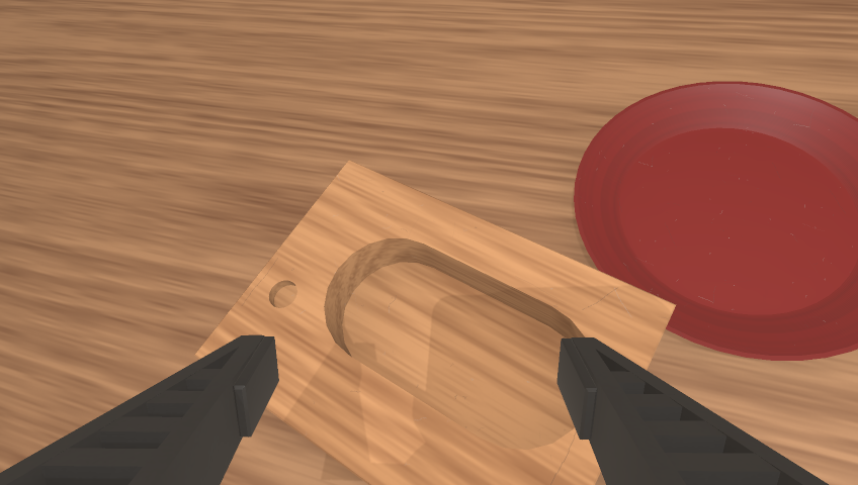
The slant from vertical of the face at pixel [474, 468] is 90 degrees.
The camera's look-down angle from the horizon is 60 degrees.
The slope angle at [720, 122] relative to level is 24 degrees.
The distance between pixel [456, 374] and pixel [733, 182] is 16.4 cm.
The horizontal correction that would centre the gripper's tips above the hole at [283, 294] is 7.0 cm.
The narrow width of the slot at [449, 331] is 4.6 cm.
